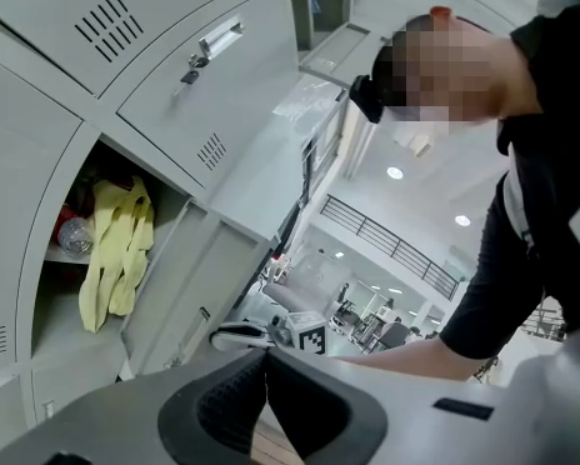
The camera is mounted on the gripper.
**The yellow cloth seen at [114, 251] — depth?**
~0.30 metres.

**How far off is the yellow cloth seen at [114, 251] from the surface at [438, 226]?**
~7.86 metres.

**Looking at this photo, what's the depth of the surface at [356, 239]?**
~6.44 metres.

**Need depth of the surface at [255, 360] from the camera.**
~0.08 metres.

**need distance the surface at [225, 89] to the surface at [384, 126]**
~5.39 metres.

